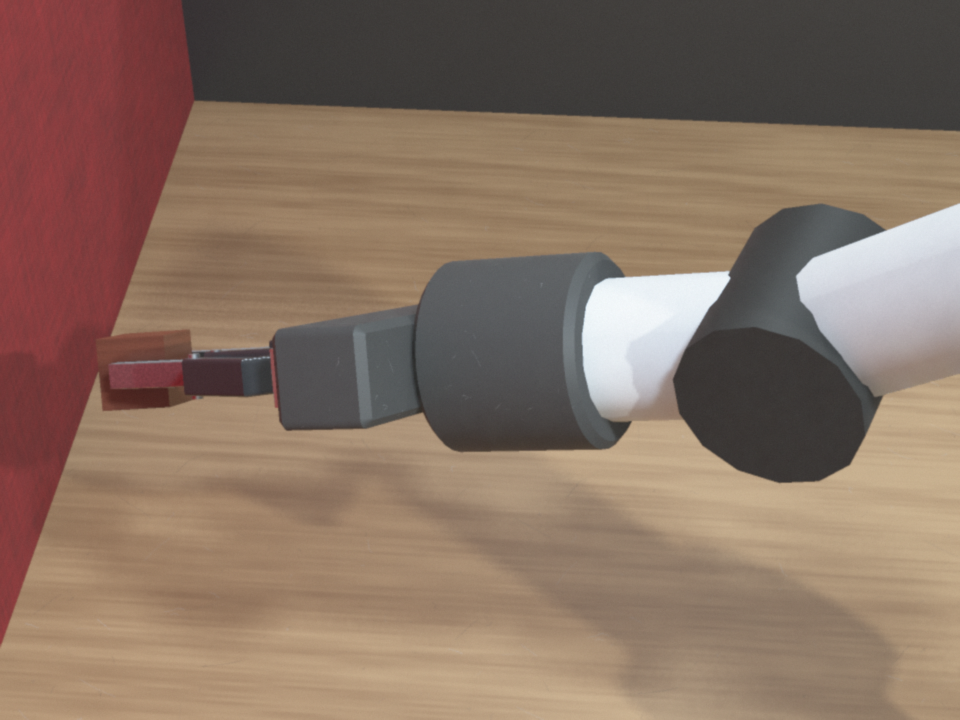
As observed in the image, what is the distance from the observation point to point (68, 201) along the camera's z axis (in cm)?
94.5

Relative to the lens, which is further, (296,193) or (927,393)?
(296,193)

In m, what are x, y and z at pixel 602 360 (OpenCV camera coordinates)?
(0.042, 0.000, 0.663)

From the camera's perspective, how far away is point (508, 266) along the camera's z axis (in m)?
0.687

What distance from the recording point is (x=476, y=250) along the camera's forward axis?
108.6 centimetres

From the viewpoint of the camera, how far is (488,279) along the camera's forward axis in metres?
0.683

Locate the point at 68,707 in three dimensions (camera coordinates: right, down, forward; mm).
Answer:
(-181, 153, 848)

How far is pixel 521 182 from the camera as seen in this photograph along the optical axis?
1.134 m

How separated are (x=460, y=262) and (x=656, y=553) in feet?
0.853

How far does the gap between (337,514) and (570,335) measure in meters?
0.303

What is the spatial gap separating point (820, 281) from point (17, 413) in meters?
0.416

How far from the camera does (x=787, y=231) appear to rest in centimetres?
65.7

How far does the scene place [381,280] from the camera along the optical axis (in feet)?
3.502

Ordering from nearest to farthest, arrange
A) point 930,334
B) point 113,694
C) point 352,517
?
point 930,334 → point 113,694 → point 352,517

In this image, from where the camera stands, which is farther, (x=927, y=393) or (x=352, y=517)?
(x=927, y=393)

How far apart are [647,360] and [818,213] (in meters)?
0.077

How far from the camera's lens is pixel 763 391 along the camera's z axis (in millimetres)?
630
